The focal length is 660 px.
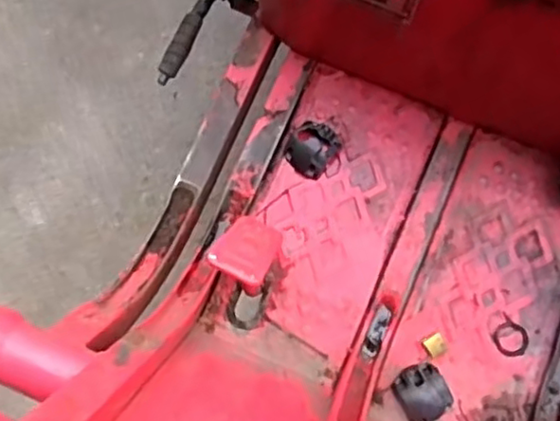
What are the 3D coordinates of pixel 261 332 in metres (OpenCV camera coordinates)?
(-0.022, 0.149, 0.809)

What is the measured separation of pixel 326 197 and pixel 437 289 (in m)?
0.179

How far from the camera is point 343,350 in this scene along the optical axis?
31.72 inches

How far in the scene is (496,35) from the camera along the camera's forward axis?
784 millimetres

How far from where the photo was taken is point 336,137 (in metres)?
0.828

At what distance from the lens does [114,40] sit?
3.591ft

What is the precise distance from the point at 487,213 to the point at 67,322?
51.1 cm

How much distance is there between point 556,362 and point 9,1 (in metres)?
0.995

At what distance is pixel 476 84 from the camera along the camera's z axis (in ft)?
2.750

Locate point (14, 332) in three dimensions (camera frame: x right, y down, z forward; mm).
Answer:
(-242, 111, 610)

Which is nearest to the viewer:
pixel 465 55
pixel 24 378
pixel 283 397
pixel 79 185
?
pixel 24 378

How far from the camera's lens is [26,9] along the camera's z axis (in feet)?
3.610

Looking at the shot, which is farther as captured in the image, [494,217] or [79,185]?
[79,185]

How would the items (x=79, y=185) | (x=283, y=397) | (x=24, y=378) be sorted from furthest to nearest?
(x=79, y=185) > (x=283, y=397) > (x=24, y=378)

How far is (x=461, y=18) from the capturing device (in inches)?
31.43

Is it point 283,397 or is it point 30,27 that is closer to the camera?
point 283,397

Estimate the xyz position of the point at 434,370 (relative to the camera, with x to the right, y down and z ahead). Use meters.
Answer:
(0.184, 0.189, 0.779)

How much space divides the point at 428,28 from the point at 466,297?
342 mm

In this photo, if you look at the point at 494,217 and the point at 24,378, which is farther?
the point at 494,217

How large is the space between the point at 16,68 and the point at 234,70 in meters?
0.453

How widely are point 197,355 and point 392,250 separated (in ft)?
0.881

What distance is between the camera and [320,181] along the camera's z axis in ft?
2.727

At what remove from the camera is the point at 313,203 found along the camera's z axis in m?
0.830
